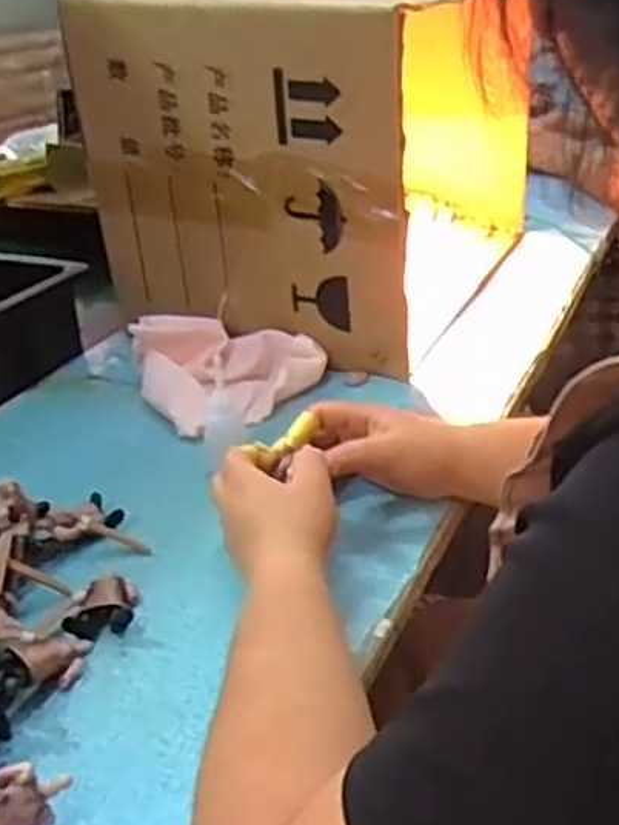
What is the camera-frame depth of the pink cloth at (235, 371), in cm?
81.5
